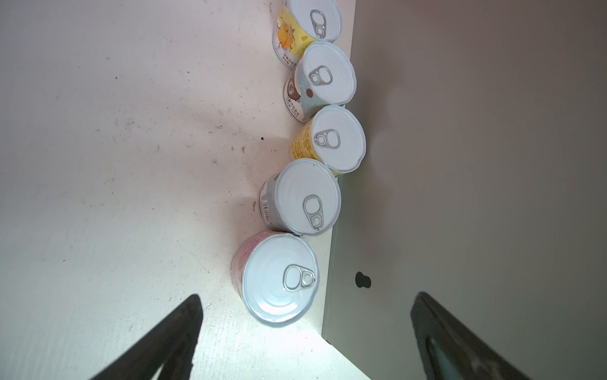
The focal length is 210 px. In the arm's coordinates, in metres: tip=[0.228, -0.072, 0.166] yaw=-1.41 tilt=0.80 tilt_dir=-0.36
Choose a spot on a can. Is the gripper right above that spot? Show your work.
Can: at (275, 262)
Where the gripper would land: (250, 274)
Offset right in the image ≈ 0.022 m
Offset up in the image ≈ 0.008 m
Image right, in the arm's axes = (cos(yaw), sin(yaw)) = (cos(-1.41), sin(-1.41)) = (0.160, -0.987)
Image up, in the arm's axes = (-sin(yaw), cos(yaw)) = (0.987, 0.160)
Move = offset right × image right + offset up × image up = 0.022 × (0.160, -0.987) + 0.008 × (0.987, 0.160) = (0.011, -0.020) m
Goal = tip + move = (0.228, -0.072) + (0.011, -0.020) = (0.239, -0.092) m
Distance to move = √(0.011² + (-0.020)²) = 0.023 m
Lined up (within 0.02 m)? 0.023 ≥ 0.02, so no
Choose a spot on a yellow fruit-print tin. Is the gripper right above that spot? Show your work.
Yellow fruit-print tin: at (308, 21)
Where the gripper would land: (250, 274)
Offset right in the image ≈ 0.054 m
Offset up in the image ≈ 0.262 m
Image right, in the arm's axes = (cos(yaw), sin(yaw)) = (cos(-1.41), sin(-1.41)) = (0.160, -0.987)
Image up, in the arm's axes = (-sin(yaw), cos(yaw)) = (0.987, 0.160)
Move = offset right × image right + offset up × image up = 0.054 × (0.160, -0.987) + 0.262 × (0.987, 0.160) = (0.267, -0.011) m
Goal = tip + move = (0.228, -0.072) + (0.267, -0.011) = (0.495, -0.083) m
Distance to move = √(0.267² + (-0.011)²) = 0.267 m
Lined up (within 0.02 m)? 0.267 ≥ 0.02, so no
